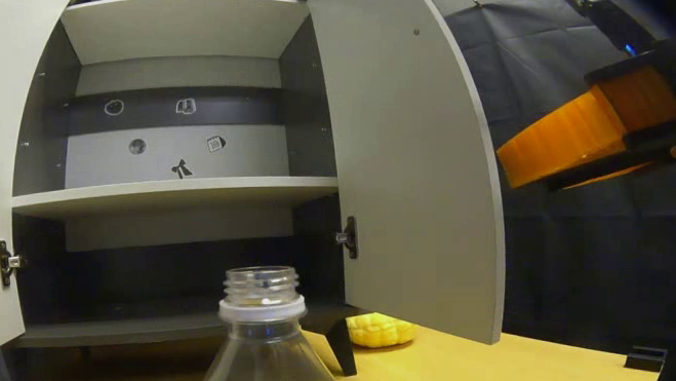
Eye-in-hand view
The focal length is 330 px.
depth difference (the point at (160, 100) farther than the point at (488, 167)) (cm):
38.9
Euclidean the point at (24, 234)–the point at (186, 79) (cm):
54.1
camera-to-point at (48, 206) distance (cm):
32.1
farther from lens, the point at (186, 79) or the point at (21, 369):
point at (186, 79)
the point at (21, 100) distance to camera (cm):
28.8
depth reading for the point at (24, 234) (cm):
30.6
